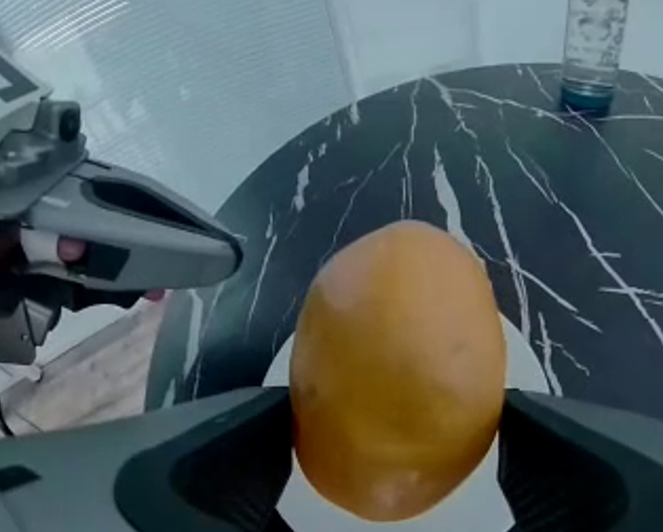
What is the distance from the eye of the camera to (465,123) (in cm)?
33.0

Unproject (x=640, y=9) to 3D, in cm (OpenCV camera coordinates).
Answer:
(51.8, -45.0, 28.4)

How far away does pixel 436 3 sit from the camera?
683mm

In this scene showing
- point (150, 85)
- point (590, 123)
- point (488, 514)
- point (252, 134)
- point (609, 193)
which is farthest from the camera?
point (252, 134)

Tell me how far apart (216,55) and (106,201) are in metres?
1.09

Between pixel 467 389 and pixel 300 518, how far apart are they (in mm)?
128

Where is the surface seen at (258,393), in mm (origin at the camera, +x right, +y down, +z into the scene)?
(-21, 35, 88)

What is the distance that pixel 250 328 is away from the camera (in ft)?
0.77

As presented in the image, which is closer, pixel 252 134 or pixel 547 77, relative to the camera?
pixel 547 77

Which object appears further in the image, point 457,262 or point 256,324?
point 256,324

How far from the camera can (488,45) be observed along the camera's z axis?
65.6cm

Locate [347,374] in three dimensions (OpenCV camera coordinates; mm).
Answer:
(3, 25, 71)

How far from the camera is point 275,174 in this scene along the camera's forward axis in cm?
37.0

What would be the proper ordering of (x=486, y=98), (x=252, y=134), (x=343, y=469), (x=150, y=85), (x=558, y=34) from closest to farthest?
(x=343, y=469) → (x=486, y=98) → (x=558, y=34) → (x=150, y=85) → (x=252, y=134)

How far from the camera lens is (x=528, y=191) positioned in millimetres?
233

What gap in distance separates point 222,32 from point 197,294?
1079 millimetres

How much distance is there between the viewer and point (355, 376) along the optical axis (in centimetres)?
7.0

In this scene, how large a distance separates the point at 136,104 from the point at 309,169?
102.2 cm

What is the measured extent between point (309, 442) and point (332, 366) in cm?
2.3

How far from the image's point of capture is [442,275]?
0.246 ft

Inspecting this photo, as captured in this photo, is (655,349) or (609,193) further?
(609,193)

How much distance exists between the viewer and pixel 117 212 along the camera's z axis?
0.488 ft

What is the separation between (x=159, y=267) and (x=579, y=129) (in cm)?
40.5
